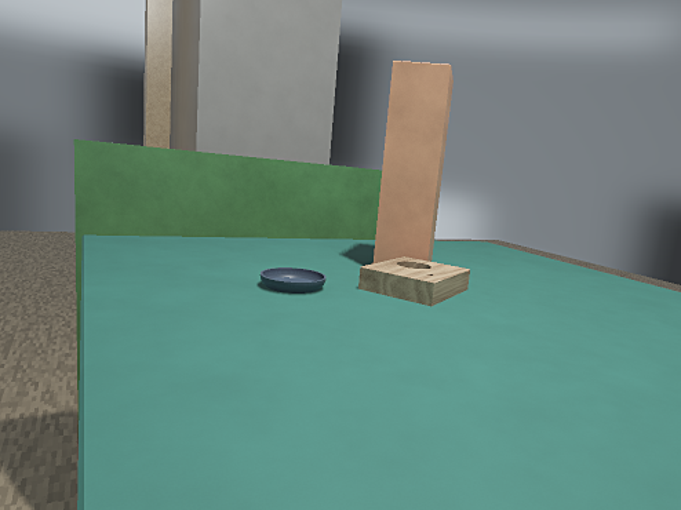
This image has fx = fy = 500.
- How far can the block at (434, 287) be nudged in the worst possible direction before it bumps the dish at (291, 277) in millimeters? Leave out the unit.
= 34
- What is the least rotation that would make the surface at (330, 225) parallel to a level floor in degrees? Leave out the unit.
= 90
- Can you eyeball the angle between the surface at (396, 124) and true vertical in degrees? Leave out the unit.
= 0
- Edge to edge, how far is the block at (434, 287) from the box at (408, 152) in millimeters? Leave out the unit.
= 5
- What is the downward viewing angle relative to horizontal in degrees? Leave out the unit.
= 10
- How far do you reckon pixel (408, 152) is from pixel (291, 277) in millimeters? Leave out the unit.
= 199
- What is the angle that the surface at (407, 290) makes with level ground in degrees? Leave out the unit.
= 90
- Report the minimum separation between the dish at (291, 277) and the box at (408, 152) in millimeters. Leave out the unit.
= 106
